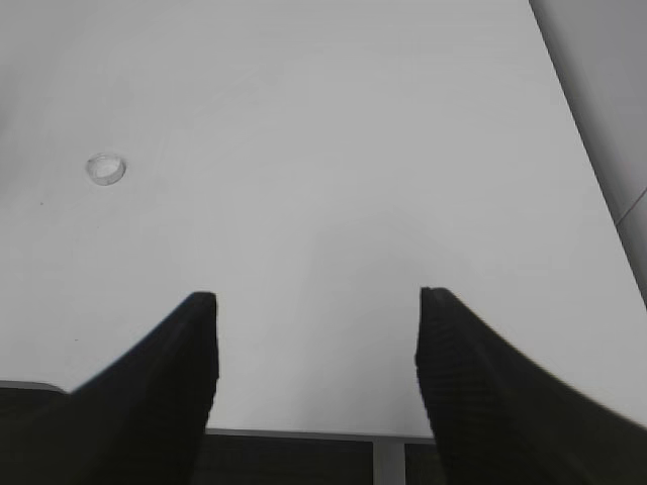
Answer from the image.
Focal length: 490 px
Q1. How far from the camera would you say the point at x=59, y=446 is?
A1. 0.063 m

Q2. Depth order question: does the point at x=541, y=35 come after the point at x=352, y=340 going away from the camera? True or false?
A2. True

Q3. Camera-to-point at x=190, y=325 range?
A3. 0.097 m

